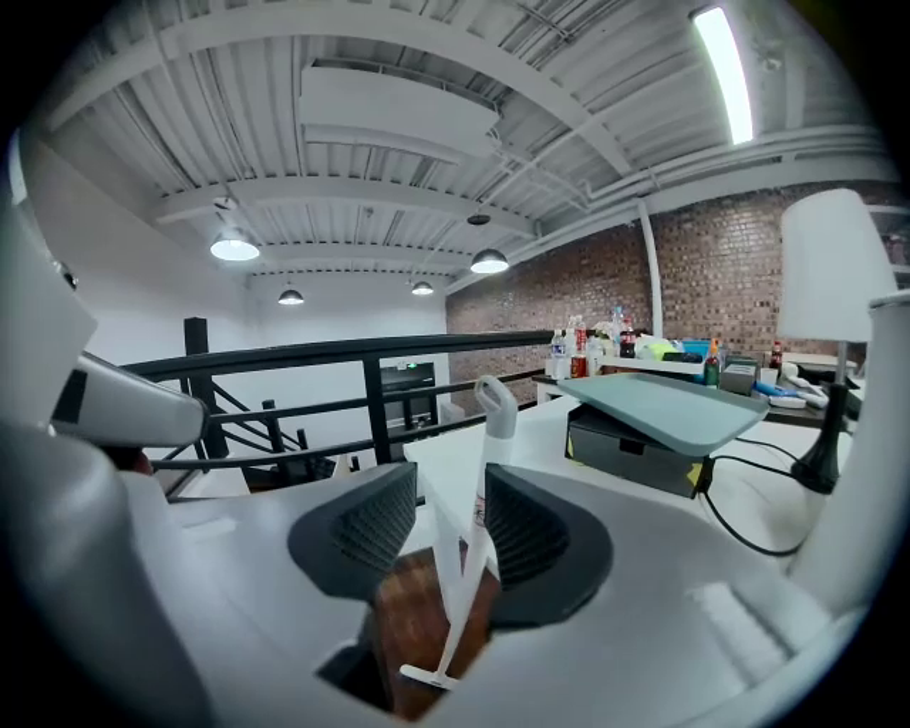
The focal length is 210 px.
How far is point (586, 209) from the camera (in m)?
2.203
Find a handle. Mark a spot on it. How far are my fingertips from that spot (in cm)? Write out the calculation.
Where the fingertips would meet: at (437, 460), depth ≈ 10.7 cm
Handle: at (501, 405), depth ≈ 13.7 cm
Ahead = object depth − fingertip depth = 13.7 − 10.7 = 3.0 cm
Right of the fingertips ≈ 4.0 cm
Down from the fingertips ≈ -2.2 cm
Total distance = √(ahead² + right² + down²) = √(3.0² + 4.0² + (-2.2)²) = 5.5 cm
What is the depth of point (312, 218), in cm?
260.1
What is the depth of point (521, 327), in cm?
400.0
